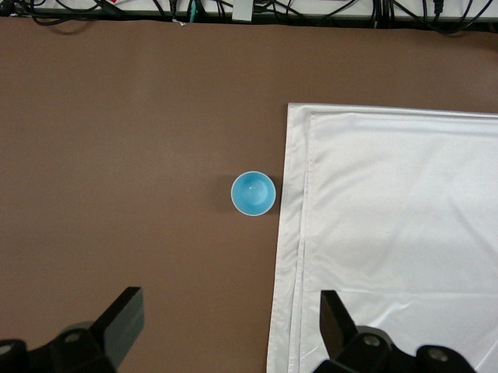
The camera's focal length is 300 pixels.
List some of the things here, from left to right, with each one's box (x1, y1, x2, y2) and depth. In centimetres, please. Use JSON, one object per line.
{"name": "blue bowl", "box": [231, 171, 276, 216], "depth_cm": 59.0}
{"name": "white cloth", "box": [267, 104, 498, 373], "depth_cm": 58.9}

